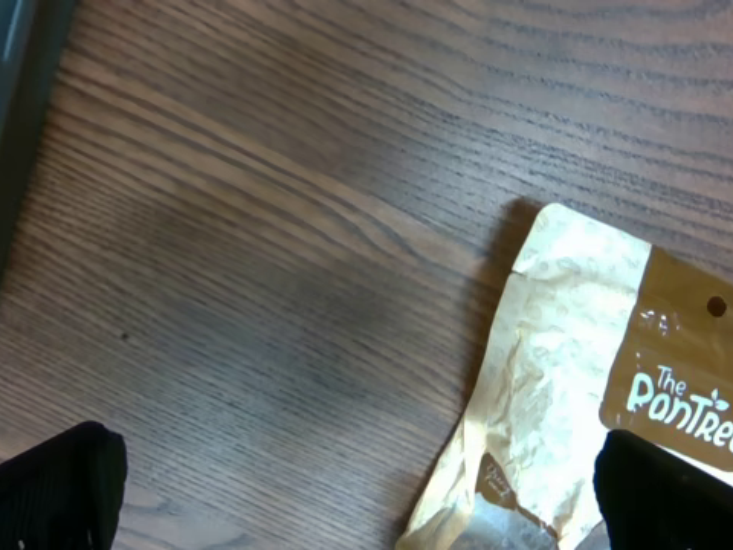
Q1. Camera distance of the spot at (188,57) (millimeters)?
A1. The spot at (188,57) sits about 187 mm away.

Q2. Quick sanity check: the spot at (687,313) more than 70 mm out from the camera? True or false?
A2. True

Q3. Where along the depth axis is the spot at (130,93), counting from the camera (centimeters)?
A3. 19.0 cm or so.

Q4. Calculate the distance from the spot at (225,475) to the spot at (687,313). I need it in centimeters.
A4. Roughly 20.1 cm.

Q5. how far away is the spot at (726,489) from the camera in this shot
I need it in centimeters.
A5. That's 7.1 cm.

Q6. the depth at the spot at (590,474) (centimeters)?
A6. 17.7 cm.

